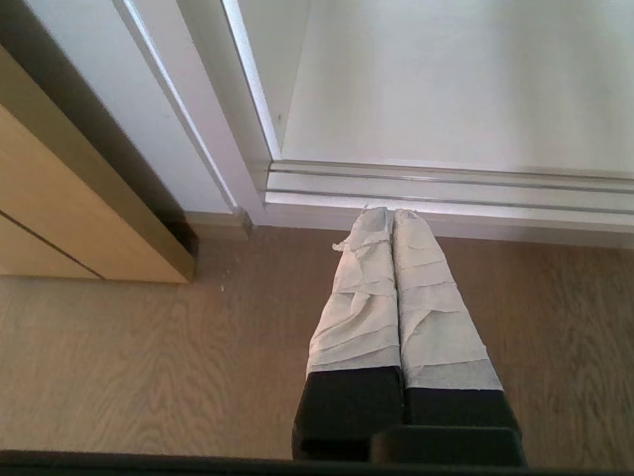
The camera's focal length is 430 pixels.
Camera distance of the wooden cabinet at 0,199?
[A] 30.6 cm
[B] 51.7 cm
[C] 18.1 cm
[B] 51.7 cm
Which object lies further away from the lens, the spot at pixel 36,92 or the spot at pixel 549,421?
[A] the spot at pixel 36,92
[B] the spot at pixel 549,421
[B] the spot at pixel 549,421
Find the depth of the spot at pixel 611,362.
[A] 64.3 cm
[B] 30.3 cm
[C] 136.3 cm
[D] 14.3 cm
[A] 64.3 cm
